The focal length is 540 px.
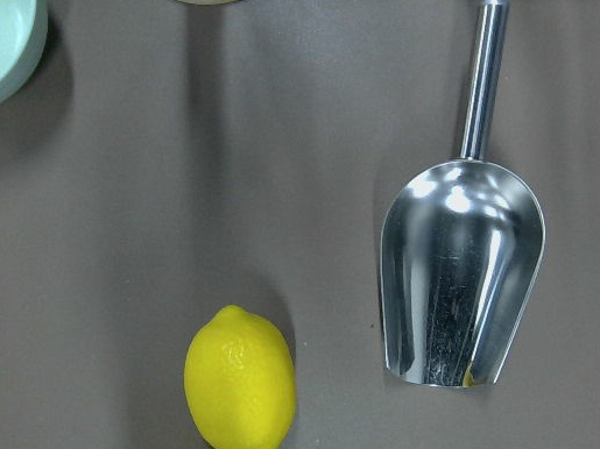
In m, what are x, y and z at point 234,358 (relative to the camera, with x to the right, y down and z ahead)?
(-0.036, 0.075, 0.300)

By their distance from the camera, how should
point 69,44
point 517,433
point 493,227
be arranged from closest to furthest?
point 493,227 → point 517,433 → point 69,44

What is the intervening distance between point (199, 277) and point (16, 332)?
12.7 centimetres

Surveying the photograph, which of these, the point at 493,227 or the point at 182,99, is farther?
the point at 182,99

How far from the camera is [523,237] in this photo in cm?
31.8

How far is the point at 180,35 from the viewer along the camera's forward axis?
0.372 meters

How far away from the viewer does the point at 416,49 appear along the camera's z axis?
365 mm

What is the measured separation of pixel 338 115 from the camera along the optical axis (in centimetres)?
36.4

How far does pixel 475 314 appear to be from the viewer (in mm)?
327

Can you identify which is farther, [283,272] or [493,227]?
[283,272]

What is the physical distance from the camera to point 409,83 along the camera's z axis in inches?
14.32

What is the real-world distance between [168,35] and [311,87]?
0.341ft

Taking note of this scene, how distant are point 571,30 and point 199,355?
0.322m

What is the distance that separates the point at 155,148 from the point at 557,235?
0.275 m

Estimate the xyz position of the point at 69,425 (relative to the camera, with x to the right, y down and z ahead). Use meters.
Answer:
(-0.152, 0.133, 0.357)

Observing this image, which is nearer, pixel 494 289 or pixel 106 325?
pixel 494 289

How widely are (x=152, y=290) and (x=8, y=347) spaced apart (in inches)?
4.02

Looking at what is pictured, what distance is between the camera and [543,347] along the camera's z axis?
349 mm

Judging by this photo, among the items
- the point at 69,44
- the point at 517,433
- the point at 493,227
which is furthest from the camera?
the point at 69,44

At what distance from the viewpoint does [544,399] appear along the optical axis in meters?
0.347

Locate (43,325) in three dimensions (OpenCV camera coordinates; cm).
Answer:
(-17.0, 6.7, 36.2)

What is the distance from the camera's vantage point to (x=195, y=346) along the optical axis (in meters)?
0.313

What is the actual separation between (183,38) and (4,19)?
0.120 meters
